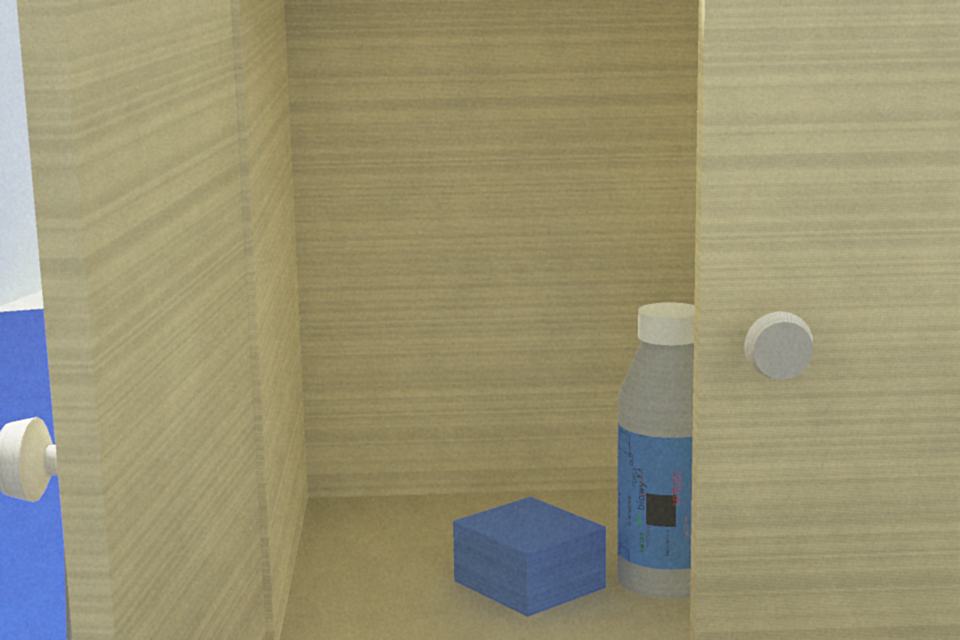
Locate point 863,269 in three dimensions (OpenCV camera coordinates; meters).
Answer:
(0.158, -0.021, 0.674)

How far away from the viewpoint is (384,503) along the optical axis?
91.1 centimetres

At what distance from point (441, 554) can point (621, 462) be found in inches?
4.59

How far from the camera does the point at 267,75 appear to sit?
2.482 feet

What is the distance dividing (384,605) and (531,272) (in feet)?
0.692

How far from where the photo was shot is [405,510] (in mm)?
900

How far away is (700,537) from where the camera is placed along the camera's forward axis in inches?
27.60

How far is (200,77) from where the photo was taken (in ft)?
2.006

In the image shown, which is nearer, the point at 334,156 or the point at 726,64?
the point at 726,64

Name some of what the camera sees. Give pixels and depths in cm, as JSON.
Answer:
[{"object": "block", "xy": [529, 555], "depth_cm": 75.7}]

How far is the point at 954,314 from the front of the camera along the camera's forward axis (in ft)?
2.230

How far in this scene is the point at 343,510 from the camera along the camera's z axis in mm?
901

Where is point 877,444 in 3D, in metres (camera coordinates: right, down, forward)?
(0.168, 0.053, 0.693)

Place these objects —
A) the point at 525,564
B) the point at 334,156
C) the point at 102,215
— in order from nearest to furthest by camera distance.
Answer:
1. the point at 102,215
2. the point at 525,564
3. the point at 334,156

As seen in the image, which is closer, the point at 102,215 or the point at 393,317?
the point at 102,215

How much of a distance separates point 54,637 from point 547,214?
2.238m

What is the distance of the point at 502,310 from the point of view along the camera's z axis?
0.897m

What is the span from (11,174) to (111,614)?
16.450 ft
